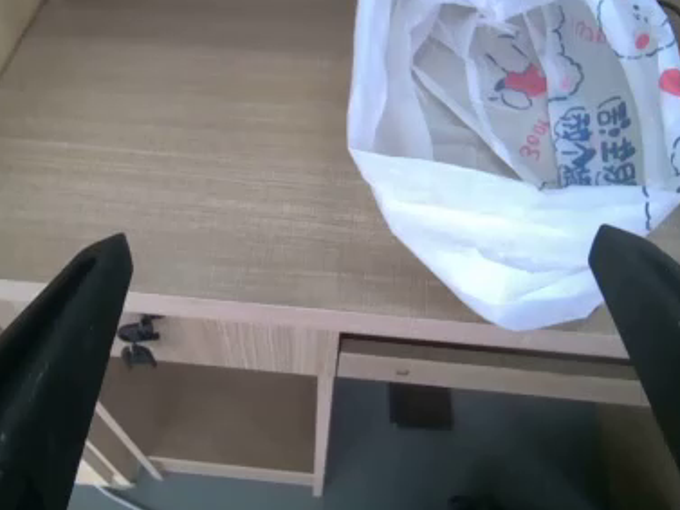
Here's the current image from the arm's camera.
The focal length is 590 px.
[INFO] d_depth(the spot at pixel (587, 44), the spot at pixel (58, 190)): 3.0 inches
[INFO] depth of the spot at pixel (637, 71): 18.5 inches
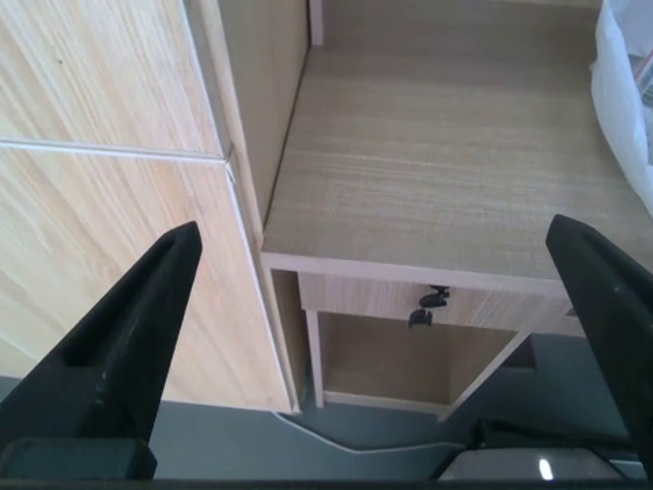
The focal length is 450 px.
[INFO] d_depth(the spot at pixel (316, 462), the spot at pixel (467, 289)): 20.3 inches
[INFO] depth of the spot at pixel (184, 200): 14.5 inches
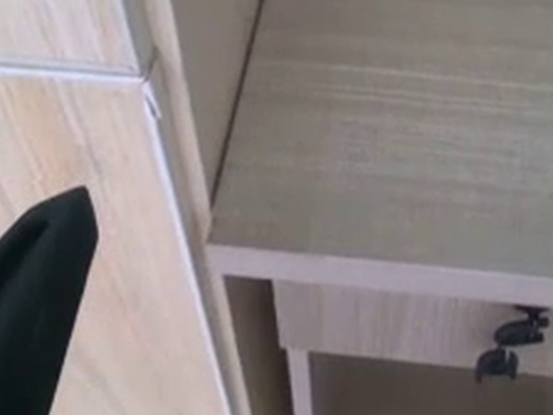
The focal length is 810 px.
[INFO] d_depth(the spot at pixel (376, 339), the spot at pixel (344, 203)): 3.2 inches
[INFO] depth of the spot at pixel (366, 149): 17.6 inches
